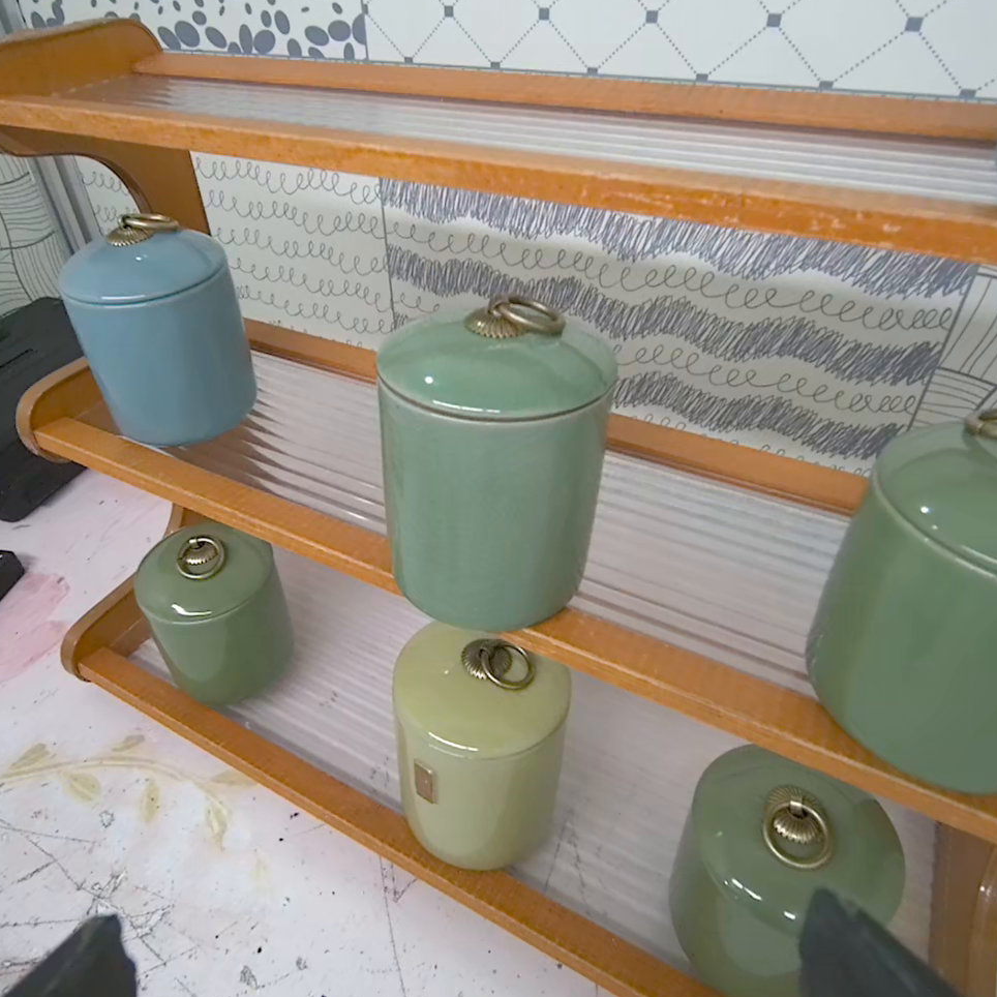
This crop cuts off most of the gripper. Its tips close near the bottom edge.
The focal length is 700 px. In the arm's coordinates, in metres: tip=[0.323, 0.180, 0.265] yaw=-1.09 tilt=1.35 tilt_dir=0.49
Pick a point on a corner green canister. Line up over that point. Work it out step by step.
Corner green canister: pixel (747, 890)
Where the gripper would land: below the image
Error right in the image ≈ 0.097 m
Error up in the image ≈ 0.080 m
Image right, in the arm's axes = (cos(yaw), sin(yaw)) = (cos(-1.09), sin(-1.09)) = (0.462, -0.887)
Image up, in the arm's axes = (-sin(yaw), cos(yaw)) = (0.887, 0.462)
Move = error right × image right + error up × image up = 0.097 × (0.462, -0.887) + 0.080 × (0.887, 0.462) = (0.116, -0.049) m
Target = tip + move = (0.323, 0.180) + (0.116, -0.049) = (0.439, 0.131) m
Length of the move = √(0.116² + (-0.049)²) = 0.126 m
Lined up before moving (within 0.02 m)? 0.126 ≥ 0.02, so no
